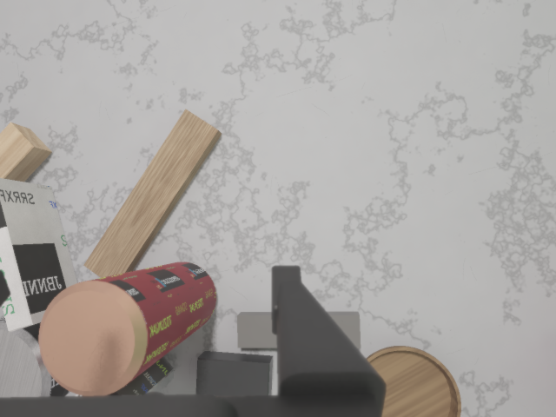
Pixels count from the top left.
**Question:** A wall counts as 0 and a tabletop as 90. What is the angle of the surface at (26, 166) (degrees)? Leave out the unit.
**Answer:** 0

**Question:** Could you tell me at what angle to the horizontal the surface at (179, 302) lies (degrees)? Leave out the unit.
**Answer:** 90

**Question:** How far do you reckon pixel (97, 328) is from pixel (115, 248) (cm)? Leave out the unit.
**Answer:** 14

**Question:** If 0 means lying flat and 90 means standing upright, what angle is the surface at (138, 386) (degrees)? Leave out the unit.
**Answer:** 55

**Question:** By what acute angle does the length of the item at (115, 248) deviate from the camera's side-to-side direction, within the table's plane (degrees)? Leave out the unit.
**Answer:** 56

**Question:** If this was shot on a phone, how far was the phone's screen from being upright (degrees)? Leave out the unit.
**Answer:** 83

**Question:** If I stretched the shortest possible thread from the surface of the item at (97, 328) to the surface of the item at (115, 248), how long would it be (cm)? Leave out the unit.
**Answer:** 2

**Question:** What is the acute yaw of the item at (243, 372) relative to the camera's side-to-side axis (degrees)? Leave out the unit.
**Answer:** 2

